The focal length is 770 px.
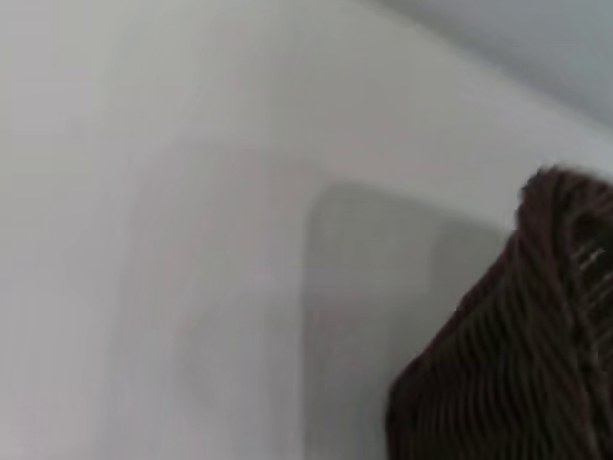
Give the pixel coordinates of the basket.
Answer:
(576, 350)

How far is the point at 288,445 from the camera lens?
30.1 centimetres

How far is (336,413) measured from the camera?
1.057 feet

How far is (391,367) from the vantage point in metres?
0.350

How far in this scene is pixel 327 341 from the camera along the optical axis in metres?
0.332

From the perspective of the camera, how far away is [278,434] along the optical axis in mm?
300
